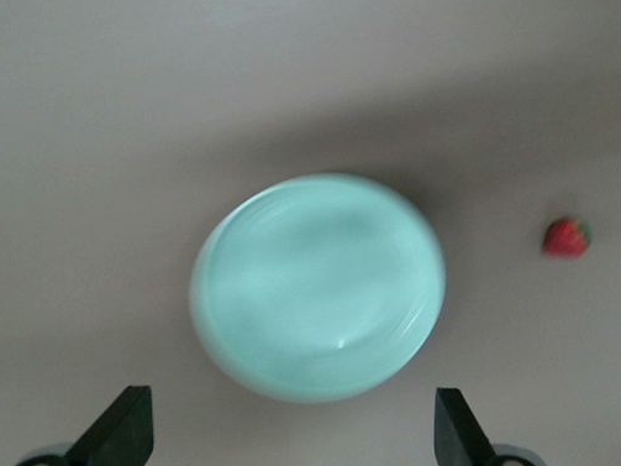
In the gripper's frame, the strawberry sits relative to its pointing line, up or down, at 0.022 meters up.
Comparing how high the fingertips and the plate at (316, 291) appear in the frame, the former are lower.
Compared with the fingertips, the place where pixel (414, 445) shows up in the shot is lower.
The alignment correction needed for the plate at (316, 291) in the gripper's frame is 0.003 meters right and 0.023 meters down.
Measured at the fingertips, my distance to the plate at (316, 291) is 0.245 meters.
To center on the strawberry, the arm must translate right.
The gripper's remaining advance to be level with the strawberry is 0.247 meters.
